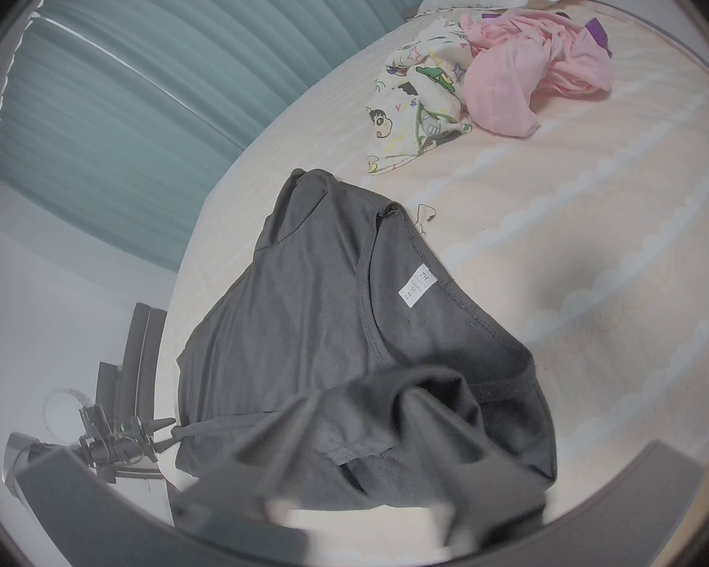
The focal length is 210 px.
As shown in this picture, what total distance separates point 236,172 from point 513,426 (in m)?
1.164

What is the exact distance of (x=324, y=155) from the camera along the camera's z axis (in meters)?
0.357

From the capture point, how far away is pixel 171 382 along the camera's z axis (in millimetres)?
460

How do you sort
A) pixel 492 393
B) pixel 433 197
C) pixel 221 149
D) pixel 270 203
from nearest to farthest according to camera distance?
1. pixel 492 393
2. pixel 433 197
3. pixel 270 203
4. pixel 221 149

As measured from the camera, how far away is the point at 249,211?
47.4 centimetres

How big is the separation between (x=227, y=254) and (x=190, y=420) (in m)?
0.369

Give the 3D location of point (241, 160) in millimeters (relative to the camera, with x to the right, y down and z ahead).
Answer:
(-575, -622, 919)

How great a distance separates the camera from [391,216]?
0.205m

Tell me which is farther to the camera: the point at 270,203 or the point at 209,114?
the point at 209,114

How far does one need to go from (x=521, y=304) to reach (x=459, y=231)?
3.01 inches

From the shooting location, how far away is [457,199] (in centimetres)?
17.7

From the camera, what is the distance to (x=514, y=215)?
0.143 meters

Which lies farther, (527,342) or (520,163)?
(520,163)

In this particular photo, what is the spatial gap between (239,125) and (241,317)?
1540 mm

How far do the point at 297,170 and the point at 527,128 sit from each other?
0.335 meters

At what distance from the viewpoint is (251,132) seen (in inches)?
47.77

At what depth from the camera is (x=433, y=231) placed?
18.1 cm

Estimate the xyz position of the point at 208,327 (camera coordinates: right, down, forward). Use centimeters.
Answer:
(-28.9, 8.9, 37.0)

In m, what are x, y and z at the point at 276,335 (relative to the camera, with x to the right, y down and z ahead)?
(-0.093, 0.063, 0.245)

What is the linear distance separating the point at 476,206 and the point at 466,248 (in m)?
0.042

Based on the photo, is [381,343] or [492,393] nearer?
[492,393]

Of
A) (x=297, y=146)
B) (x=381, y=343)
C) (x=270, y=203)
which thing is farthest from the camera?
(x=297, y=146)

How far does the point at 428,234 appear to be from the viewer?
0.182 m
